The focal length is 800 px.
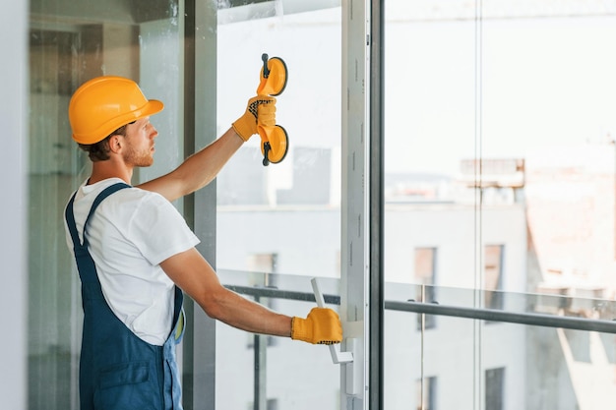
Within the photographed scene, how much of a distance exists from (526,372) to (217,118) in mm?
3767

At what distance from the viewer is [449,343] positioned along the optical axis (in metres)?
5.71

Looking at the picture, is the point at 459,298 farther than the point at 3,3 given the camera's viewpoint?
Yes

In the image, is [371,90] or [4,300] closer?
[4,300]

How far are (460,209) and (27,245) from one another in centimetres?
471

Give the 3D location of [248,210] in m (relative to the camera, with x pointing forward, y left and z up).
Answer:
(2.27, 0.17, -0.02)

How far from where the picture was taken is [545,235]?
5.49 m

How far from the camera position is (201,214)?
7.54ft

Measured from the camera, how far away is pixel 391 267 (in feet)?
25.8

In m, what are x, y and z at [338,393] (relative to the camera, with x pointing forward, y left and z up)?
(2.17, -0.08, -0.51)

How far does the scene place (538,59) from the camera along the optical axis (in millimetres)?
5156

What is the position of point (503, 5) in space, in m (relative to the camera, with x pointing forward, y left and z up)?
(5.67, -1.38, 1.41)

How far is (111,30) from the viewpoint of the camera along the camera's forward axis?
2295mm

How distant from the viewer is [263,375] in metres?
2.30

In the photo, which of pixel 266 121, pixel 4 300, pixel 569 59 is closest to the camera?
pixel 4 300

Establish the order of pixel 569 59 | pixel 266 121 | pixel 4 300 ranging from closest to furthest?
pixel 4 300
pixel 266 121
pixel 569 59

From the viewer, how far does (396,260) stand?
26.2ft

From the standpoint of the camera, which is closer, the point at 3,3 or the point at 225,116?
the point at 3,3

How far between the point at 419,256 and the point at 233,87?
514 cm

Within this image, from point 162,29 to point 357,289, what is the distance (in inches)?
37.5

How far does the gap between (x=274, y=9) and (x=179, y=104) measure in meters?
0.39

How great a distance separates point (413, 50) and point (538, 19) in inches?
49.1

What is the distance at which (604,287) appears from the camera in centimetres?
491
